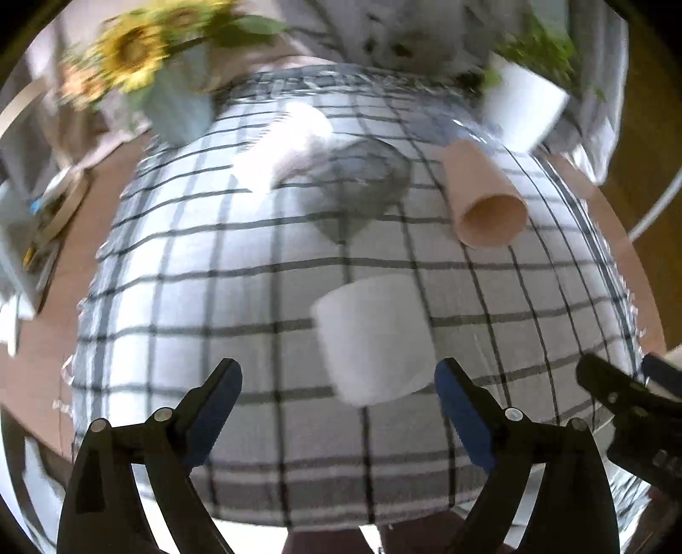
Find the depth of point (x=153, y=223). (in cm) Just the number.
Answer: 24.8
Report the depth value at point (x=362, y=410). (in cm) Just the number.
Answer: 17.1
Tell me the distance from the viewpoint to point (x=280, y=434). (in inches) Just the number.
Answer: 6.4
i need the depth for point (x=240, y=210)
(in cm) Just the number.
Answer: 25.2
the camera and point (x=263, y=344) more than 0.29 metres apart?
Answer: No
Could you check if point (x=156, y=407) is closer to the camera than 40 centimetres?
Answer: Yes
